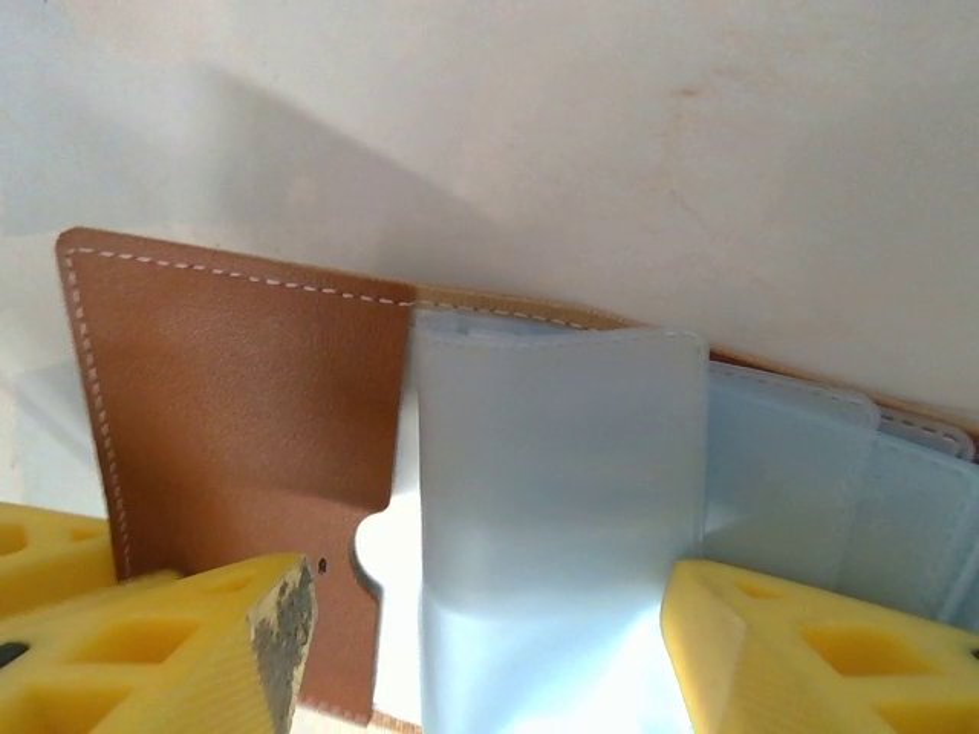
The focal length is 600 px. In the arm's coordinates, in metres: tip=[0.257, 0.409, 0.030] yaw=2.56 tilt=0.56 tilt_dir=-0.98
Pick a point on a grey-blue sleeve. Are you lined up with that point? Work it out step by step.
Grey-blue sleeve: pixel (551, 503)
Where the gripper would land: (496, 580)
Gap right in the image: about 0.008 m
Gap up in the image: about 0.014 m
Image right, in the arm's axes = (cos(yaw), sin(yaw)) = (cos(2.56), sin(2.56)) = (-0.836, 0.549)
Image up, in the arm's axes = (-sin(yaw), cos(yaw)) = (-0.549, -0.836)
Move = gap right * image right + gap up * image up = 0.008 * (-0.836, 0.549) + 0.014 * (-0.549, -0.836) = (-0.014, -0.007) m
Target = tip + move = (0.257, 0.409) + (-0.014, -0.007) = (0.243, 0.402) m
Distance to move = sqrt((-0.014)^2 + (-0.007)^2) = 0.016 m
Lined up (within 0.02 m)? 0.016 < 0.02, so yes
